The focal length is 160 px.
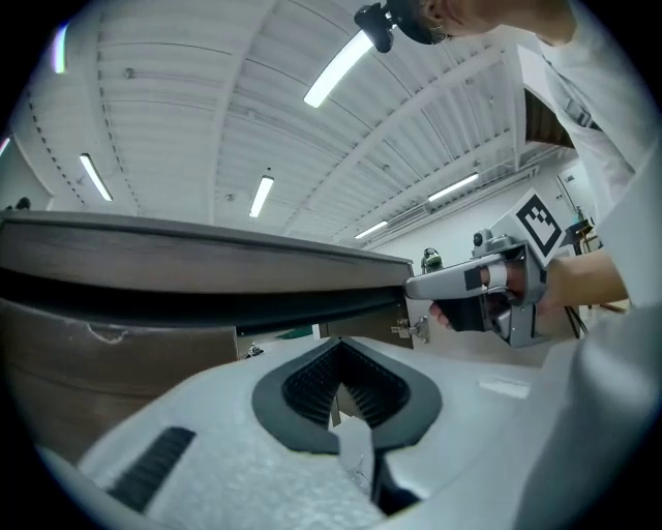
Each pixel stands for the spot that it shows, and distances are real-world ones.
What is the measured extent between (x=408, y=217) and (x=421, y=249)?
1.092 metres

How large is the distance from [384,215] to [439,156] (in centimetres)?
223.2

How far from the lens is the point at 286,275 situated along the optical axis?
0.519 feet

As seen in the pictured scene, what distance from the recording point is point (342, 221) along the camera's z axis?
14.635ft

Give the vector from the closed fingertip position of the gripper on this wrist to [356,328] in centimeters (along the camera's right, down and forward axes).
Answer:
(6.5, 18.0, 41.0)

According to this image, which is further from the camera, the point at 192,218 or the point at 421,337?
the point at 192,218

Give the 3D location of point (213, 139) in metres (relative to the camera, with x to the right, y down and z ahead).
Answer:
(-1.551, -1.566, 1.372)

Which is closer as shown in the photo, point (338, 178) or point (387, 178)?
point (338, 178)

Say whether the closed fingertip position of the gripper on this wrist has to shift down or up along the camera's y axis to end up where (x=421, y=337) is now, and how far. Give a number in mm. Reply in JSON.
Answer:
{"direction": "down", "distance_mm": 125}

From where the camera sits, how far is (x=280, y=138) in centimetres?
183.6

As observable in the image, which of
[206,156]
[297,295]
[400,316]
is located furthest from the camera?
[206,156]

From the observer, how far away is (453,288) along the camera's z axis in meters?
0.128

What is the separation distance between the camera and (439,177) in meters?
2.712

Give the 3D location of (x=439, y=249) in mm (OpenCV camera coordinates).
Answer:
(2989, -351, 4038)

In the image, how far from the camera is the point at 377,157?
2.421 metres

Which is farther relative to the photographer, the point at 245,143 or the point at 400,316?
the point at 245,143

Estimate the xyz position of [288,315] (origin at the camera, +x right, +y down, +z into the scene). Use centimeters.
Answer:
(-5.2, 5.8, 16.1)

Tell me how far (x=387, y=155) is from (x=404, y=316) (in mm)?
2947

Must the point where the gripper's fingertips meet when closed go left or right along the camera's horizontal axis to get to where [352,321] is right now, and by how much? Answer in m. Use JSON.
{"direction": "right", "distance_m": 0.051}

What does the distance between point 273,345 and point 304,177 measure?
3299 mm

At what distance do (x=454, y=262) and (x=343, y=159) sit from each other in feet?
12.438

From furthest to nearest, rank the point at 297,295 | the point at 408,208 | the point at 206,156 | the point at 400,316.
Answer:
the point at 408,208 > the point at 206,156 > the point at 400,316 > the point at 297,295

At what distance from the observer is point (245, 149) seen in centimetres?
185.9

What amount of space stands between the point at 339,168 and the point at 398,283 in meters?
2.729

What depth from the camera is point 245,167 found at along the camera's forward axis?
2167mm

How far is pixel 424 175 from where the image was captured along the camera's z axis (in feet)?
9.485

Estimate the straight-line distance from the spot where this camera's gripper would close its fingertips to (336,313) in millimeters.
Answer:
102
